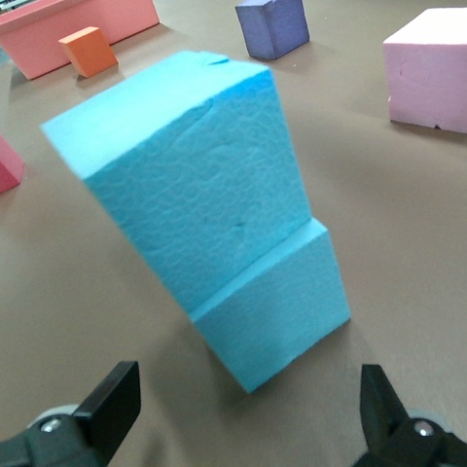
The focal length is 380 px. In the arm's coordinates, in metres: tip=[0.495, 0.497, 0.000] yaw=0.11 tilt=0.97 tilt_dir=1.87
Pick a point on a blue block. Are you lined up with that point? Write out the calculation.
Blue block: at (286, 302)
Going straight down, the gripper lands at: (253, 372)
Gap right in the image ~ 0.022 m
Gap up in the image ~ 0.015 m
Image right, in the arm's axes = (cos(yaw), sin(yaw)) = (cos(0.11), sin(0.11)) = (0.994, 0.110)
Image up, in the arm's axes = (-sin(yaw), cos(yaw)) = (-0.110, 0.994)
Move = gap right * image right + gap up * image up = 0.022 * (0.994, 0.110) + 0.015 * (-0.110, 0.994) = (0.020, 0.017) m
Goal = tip + move = (0.495, 0.497) + (0.020, 0.017) = (0.515, 0.514) m
Distance to move = sqrt(0.020**2 + 0.017**2) = 0.026 m
Lined up (within 0.02 m)? 0.026 >= 0.02, so no
